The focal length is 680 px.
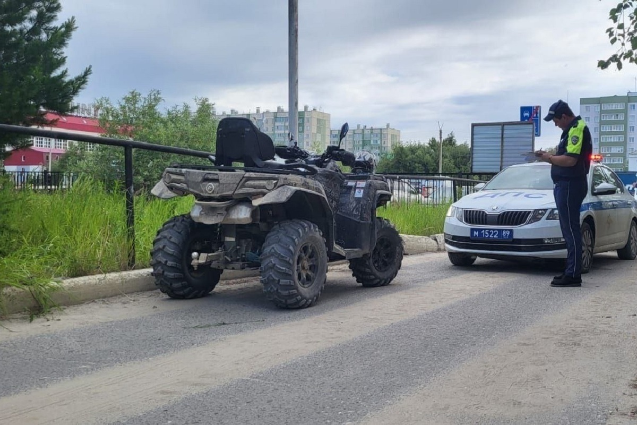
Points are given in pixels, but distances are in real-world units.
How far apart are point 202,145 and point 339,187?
20906 mm

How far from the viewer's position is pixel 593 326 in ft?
18.5

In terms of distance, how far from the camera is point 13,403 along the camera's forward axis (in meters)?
3.60

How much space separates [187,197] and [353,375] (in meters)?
5.37

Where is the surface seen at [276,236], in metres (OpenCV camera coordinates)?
(-0.37, 0.21, 6.01)

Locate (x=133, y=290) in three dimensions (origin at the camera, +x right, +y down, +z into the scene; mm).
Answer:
(-1861, 782, 6867)

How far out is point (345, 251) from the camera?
6.88 m

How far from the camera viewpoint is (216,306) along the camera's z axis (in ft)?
20.9

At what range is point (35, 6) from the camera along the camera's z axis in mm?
19797

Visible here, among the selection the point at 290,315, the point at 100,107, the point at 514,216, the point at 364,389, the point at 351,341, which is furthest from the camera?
the point at 100,107

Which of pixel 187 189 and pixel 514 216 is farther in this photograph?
pixel 514 216

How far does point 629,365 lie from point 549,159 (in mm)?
3784

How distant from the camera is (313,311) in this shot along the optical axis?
6.21m

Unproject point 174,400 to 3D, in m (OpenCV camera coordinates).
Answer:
(-0.78, 1.01, 3.69)

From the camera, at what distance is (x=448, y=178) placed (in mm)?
14695

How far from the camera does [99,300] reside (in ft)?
21.1

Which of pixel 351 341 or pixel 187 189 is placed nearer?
pixel 351 341

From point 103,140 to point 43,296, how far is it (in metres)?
1.85

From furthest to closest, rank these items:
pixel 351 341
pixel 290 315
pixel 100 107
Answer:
1. pixel 100 107
2. pixel 290 315
3. pixel 351 341

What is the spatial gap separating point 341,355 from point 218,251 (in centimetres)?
212

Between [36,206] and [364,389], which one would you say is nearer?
[364,389]

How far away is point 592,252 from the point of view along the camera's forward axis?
9.41m

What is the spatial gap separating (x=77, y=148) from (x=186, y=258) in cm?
468
